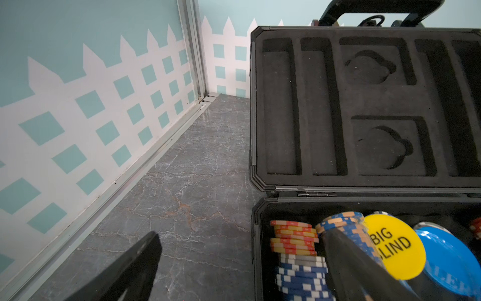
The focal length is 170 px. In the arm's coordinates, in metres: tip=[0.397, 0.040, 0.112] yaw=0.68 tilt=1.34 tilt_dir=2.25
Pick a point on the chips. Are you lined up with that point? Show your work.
Chips: pixel (294, 242)
Where the gripper would land if it went straight down: (242, 289)
Offset right in the image ≈ 0.043 m
Offset up in the image ≈ 0.018 m
Image right, in the arm's axes = (cos(yaw), sin(yaw)) = (cos(0.68), sin(0.68)) = (0.778, 0.629)
Image up, in the arm's axes = (-sin(yaw), cos(yaw)) = (-0.629, 0.778)
Move = offset right × image right + offset up × image up = 0.043 × (0.778, 0.629) + 0.018 × (-0.629, 0.778) = (0.022, 0.041) m
New position = tip + move = (0.397, 0.040) + (0.022, 0.041) = (0.419, 0.081) m
Length of the move = √(0.022² + 0.041²) = 0.047 m
Lined up (within 0.02 m)? 0.047 ≥ 0.02, so no
